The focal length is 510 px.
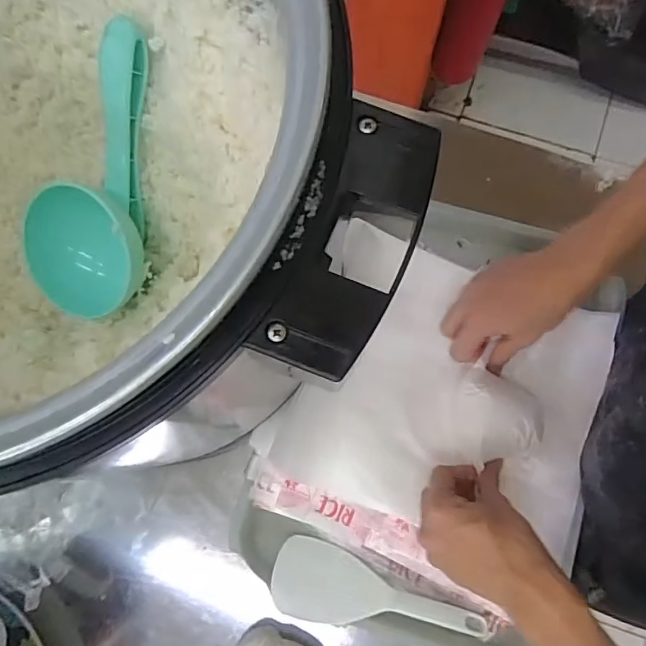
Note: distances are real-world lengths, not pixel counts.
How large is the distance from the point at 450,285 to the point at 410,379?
4.13 inches

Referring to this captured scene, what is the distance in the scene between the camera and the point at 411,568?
1.540 feet

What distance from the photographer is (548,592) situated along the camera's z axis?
0.352 meters

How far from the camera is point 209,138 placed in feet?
1.106

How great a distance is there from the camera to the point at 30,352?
0.340 metres

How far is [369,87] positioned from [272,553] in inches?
50.63

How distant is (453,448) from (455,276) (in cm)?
17.1

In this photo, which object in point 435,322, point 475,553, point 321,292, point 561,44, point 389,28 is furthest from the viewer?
point 561,44

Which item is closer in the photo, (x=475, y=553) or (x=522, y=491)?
(x=475, y=553)

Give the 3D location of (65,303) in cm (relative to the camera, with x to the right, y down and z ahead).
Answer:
(-19.8, -1.5, 38.7)

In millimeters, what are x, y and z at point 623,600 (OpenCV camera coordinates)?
(258, 239, 434)

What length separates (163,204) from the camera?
15.45 inches

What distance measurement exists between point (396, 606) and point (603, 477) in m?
0.210

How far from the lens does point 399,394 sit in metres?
0.512

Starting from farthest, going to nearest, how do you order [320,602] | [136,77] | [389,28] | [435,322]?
[389,28]
[435,322]
[320,602]
[136,77]

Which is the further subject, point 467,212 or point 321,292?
point 467,212

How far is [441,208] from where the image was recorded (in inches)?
20.75

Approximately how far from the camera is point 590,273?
0.412m

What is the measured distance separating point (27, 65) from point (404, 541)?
511mm

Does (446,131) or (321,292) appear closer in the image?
(321,292)

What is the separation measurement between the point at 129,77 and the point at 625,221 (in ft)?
1.245

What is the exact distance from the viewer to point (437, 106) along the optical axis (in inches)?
59.38

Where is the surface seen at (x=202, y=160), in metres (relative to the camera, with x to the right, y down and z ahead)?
(-0.083, -0.112, 0.353)
